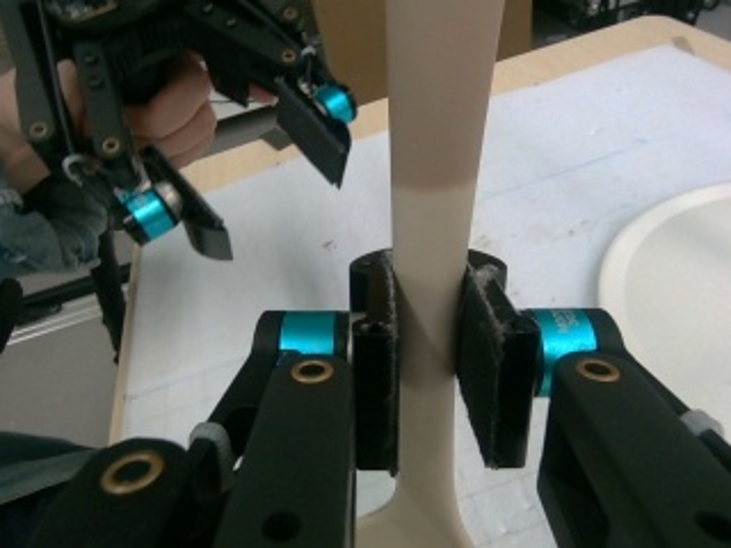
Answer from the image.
Q1. Is the surface at (691, 327) nearer to the camera than the surface at (124, 138), or the other way round?
A1. The nearer one is the surface at (124, 138).

Q2. Is the surface at (352, 199) nearer to the camera than the surface at (291, 21), or the other way round?
A2. The nearer one is the surface at (291, 21).

Q3. Is the surface at (339, 142) nearer to the camera than the surface at (709, 389), or the other way round?
A3. The nearer one is the surface at (339, 142).

